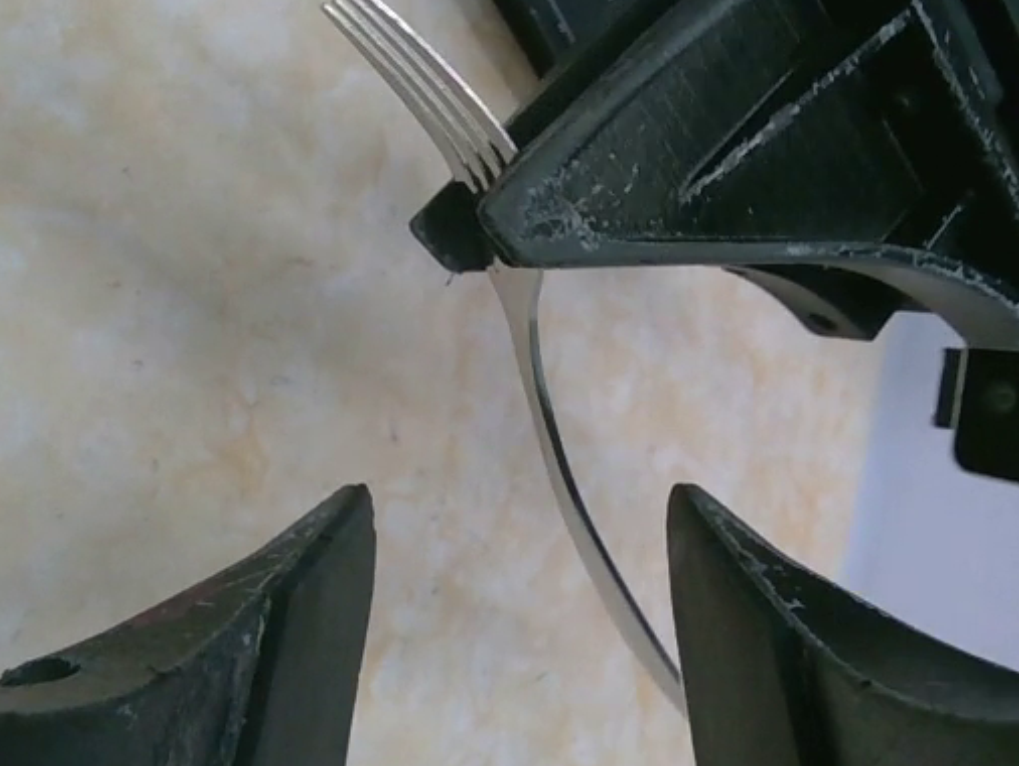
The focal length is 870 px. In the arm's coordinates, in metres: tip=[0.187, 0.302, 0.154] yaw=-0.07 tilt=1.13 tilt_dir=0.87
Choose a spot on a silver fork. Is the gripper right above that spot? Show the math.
Silver fork: at (452, 113)
Going straight down, the gripper lands at: (119, 443)
Error right in the image ≈ -0.013 m, ignoring height (the point only appears right of the landing spot because of the viewpoint)
Error up in the image ≈ 0.064 m
Image right, in the arm's axes = (cos(yaw), sin(yaw)) = (cos(-0.07), sin(-0.07)) = (0.998, -0.070)
Image up, in the arm's axes = (-sin(yaw), cos(yaw)) = (0.070, 0.998)
Move = error right × image right + error up × image up = -0.013 × (0.998, -0.070) + 0.064 × (0.070, 0.998) = (-0.008, 0.065) m
Target = tip + move = (0.187, 0.302) + (-0.008, 0.065) = (0.179, 0.367) m
Length of the move = √((-0.008)² + 0.065²) = 0.065 m
Lined up (within 0.02 m)? 0.065 ≥ 0.02, so no
